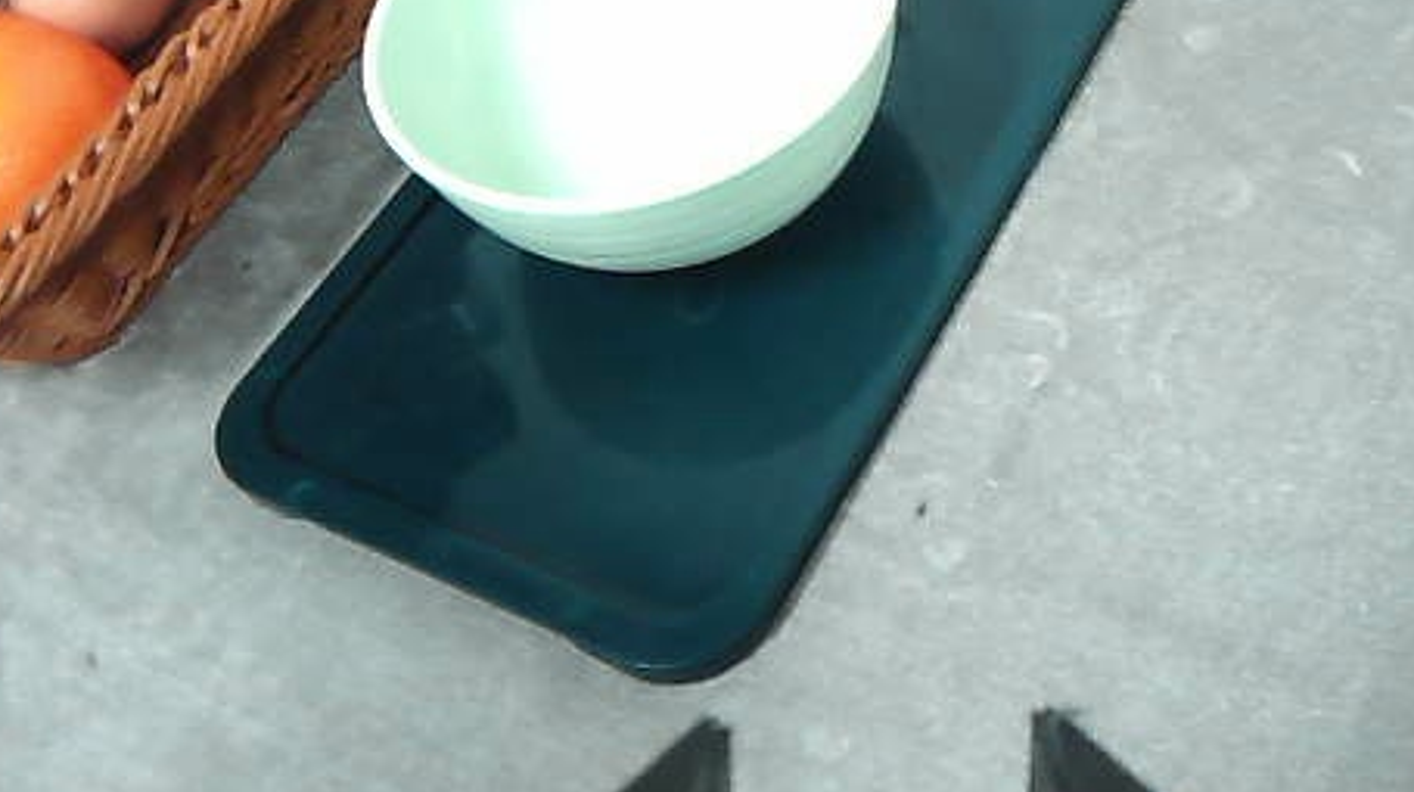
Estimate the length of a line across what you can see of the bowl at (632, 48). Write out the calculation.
Actual size ≈ 12.9 cm
Edges: (365, 43), (890, 43)
Size in pixels = 890 − 365 = 525 px
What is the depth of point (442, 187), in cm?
31.8
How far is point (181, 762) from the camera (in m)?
0.324
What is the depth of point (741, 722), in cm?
30.9
